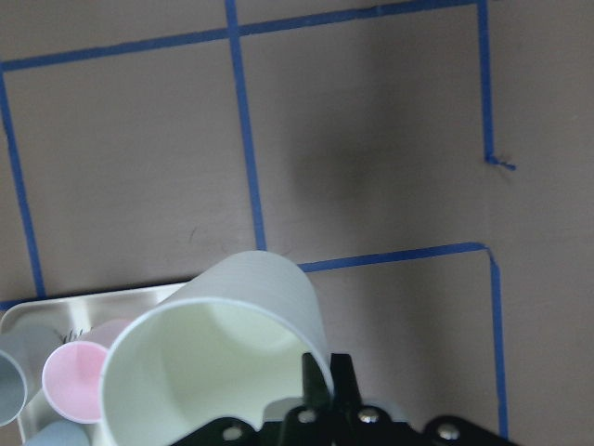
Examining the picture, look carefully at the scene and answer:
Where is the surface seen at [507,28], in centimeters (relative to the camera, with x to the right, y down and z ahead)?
(20.1, -19.0, 41.5)

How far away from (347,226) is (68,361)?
30.1 cm

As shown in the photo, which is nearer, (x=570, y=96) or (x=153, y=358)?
(x=153, y=358)

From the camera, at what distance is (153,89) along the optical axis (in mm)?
426

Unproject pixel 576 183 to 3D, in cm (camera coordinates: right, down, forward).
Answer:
(28.2, -4.2, 43.7)

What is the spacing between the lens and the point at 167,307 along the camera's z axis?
0.446ft

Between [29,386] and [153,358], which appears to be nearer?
[153,358]

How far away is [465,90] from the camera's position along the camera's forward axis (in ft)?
1.390

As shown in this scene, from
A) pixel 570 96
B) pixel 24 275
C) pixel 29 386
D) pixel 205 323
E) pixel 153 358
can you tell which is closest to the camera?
pixel 153 358

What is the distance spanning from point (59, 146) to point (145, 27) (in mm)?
146

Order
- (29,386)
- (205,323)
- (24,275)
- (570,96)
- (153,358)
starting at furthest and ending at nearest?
(24,275) > (570,96) > (29,386) > (205,323) > (153,358)

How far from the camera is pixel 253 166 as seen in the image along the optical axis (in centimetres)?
43.7

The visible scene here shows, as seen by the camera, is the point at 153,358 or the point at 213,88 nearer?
the point at 153,358

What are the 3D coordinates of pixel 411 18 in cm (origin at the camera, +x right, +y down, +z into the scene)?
(10.8, -19.9, 41.4)

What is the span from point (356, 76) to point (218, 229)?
206mm

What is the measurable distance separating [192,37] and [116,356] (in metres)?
0.356

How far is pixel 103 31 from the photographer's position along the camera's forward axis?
1.368 ft

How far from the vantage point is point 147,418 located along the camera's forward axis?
0.159 metres

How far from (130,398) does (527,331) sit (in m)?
0.435

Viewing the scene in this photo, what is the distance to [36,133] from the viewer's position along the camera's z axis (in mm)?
433

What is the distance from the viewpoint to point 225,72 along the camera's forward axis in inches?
16.64

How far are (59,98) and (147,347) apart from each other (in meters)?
0.359

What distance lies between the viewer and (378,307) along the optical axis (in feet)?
1.502
